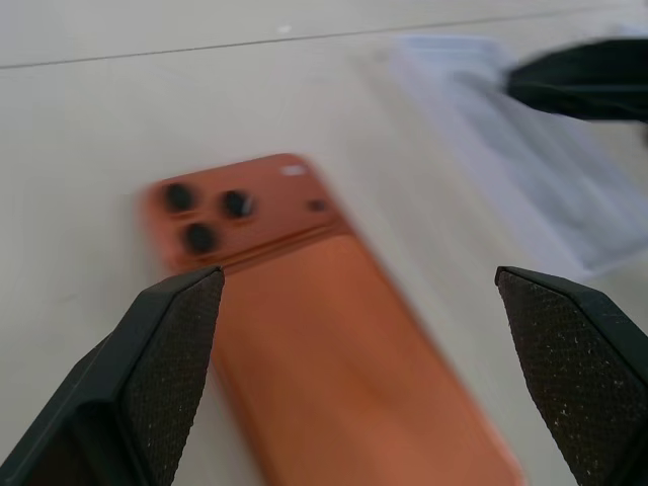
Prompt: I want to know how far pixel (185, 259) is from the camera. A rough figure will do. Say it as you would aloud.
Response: Thirteen centimetres.

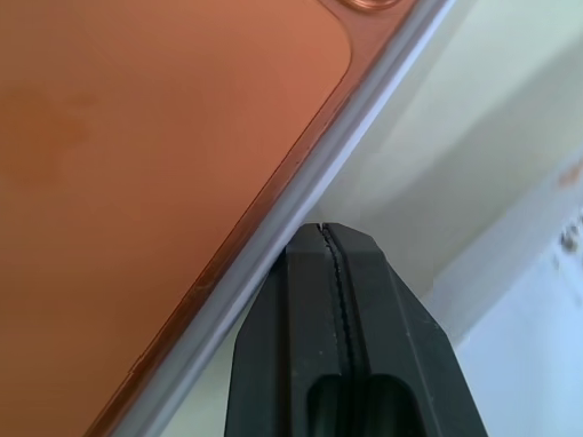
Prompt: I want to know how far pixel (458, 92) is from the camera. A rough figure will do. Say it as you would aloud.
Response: Eleven centimetres.

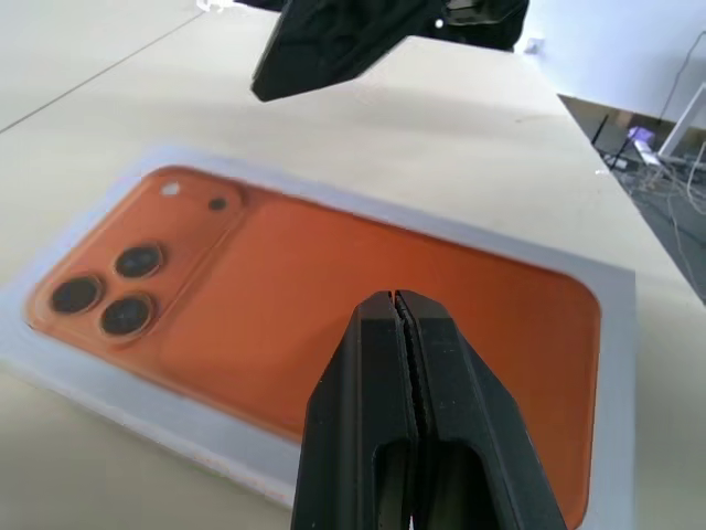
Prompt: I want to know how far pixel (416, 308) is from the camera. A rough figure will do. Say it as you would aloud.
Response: Eight centimetres.

